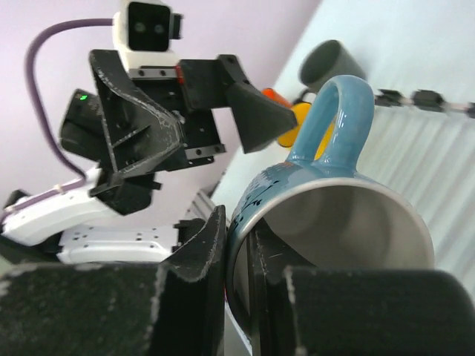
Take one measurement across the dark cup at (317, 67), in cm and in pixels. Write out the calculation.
Real size ~ 9.5 cm
Endpoints: (299, 72), (352, 58)
Size in the image = sqrt((352 - 299)**2 + (72 - 58)**2) = 55 px
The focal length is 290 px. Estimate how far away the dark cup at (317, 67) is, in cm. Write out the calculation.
Distance from the camera = focal length * real size / size in the image = 290 * 9.5 / 55 = 50.1 cm
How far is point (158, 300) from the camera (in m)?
0.04
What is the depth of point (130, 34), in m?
0.26
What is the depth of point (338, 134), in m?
0.12
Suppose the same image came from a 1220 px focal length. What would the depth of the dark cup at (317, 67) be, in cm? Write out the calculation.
Distance from the camera = focal length * real size / size in the image = 1220 * 9.5 / 55 = 210.7 cm
